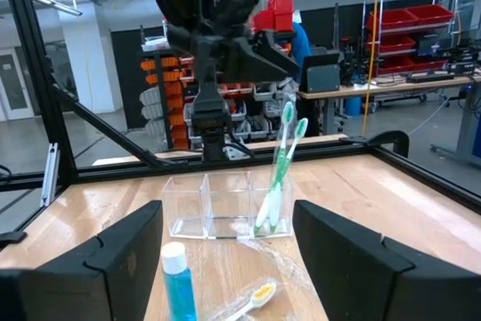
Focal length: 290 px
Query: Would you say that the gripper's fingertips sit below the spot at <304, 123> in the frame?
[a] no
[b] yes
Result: [b]
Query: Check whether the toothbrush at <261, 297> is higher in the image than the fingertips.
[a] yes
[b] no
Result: [b]
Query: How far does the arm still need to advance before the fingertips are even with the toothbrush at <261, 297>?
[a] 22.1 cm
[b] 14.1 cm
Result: [b]
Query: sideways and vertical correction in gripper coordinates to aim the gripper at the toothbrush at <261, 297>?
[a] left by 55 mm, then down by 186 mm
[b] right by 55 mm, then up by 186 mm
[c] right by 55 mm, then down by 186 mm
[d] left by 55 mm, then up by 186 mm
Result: [c]
